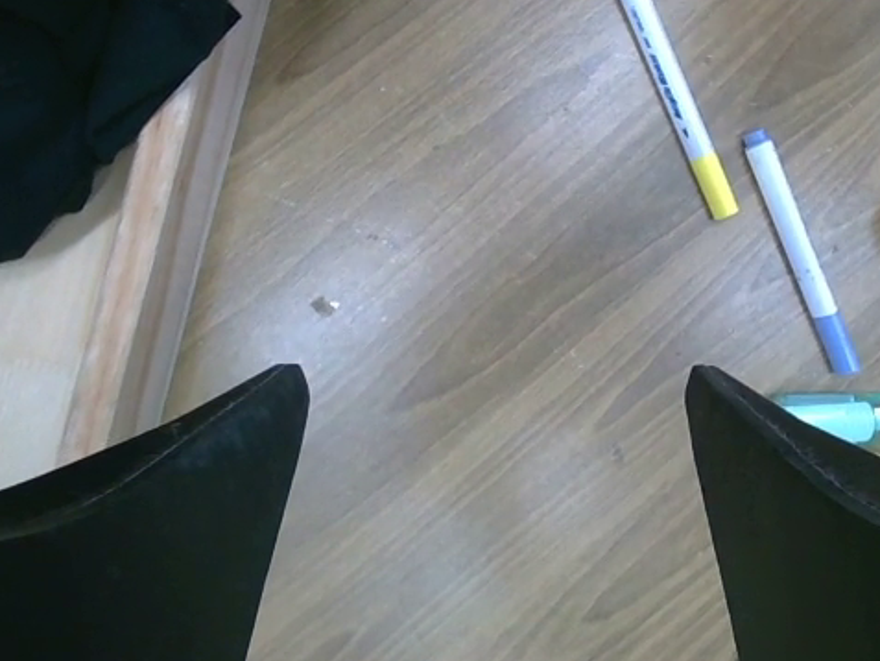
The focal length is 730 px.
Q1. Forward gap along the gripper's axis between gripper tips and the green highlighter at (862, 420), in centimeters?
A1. ~8.8 centimeters

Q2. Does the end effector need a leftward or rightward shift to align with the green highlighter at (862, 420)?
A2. right

